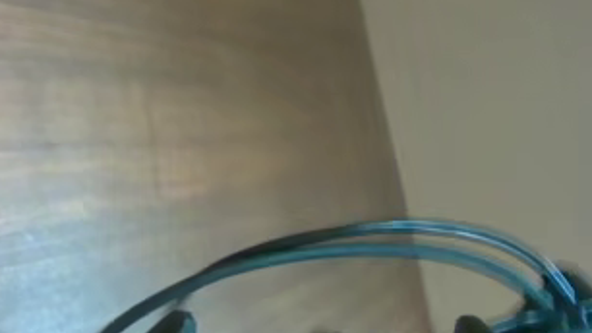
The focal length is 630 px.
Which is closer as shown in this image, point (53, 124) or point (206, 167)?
point (53, 124)

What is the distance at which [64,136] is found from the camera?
444 mm

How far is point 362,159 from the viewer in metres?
0.820

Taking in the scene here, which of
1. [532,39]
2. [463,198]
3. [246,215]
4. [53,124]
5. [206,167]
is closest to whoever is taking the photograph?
[53,124]

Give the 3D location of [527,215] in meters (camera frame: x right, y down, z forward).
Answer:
(0.312, 0.066, 0.834)

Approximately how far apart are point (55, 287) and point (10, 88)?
5.21 inches

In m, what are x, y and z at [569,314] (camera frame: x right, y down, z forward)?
(0.098, 0.053, 0.221)

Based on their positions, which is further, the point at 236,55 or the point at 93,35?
the point at 236,55

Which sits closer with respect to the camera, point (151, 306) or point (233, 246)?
point (151, 306)

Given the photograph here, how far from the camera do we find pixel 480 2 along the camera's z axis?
2.733 ft

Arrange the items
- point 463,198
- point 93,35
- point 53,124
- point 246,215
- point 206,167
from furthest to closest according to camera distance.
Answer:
1. point 463,198
2. point 246,215
3. point 206,167
4. point 93,35
5. point 53,124

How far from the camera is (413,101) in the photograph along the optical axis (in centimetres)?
89.7

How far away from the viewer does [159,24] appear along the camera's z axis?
544 mm

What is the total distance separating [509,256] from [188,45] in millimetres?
535

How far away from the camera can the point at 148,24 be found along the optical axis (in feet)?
1.738

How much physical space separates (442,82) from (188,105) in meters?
0.441

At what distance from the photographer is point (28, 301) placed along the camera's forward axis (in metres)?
0.403

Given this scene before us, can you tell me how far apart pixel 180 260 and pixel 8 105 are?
18.1 cm

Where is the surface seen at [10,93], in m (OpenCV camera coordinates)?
(-0.185, -0.048, 0.414)

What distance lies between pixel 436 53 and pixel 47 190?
1.976 ft

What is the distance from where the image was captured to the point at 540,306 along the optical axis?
0.784ft

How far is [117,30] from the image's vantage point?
0.500 m

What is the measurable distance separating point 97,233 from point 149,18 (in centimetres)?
19.0
